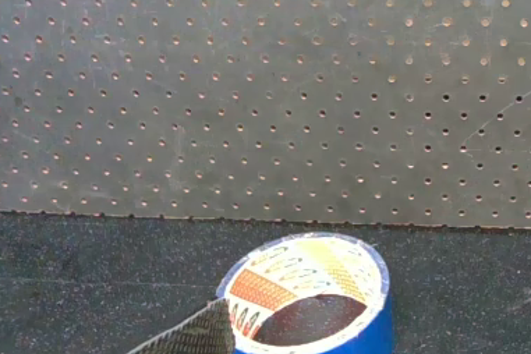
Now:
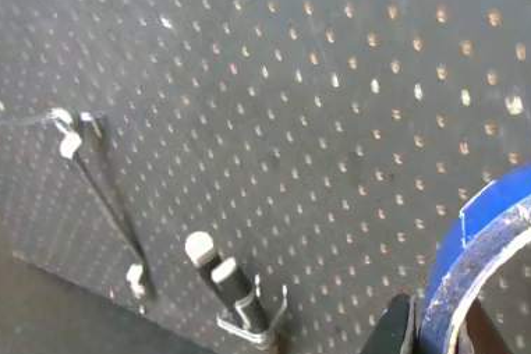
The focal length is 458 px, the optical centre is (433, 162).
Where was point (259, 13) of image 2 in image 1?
out of view
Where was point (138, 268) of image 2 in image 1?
out of view
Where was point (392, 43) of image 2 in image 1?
out of view
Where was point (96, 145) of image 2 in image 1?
out of view
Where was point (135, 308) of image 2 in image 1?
out of view
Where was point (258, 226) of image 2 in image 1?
out of view
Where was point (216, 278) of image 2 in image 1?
out of view
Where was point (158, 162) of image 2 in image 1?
out of view
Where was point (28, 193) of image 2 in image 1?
out of view
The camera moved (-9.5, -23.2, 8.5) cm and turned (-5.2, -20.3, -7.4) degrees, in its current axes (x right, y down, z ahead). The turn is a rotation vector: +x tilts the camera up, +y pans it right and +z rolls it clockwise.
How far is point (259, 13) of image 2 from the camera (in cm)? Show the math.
Same point in image 1: out of view, so can't triangulate
Depth by eye ≈ 26.8 cm
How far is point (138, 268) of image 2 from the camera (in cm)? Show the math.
Same point in image 1: out of view, so can't triangulate
Depth by eye ≈ 43.1 cm
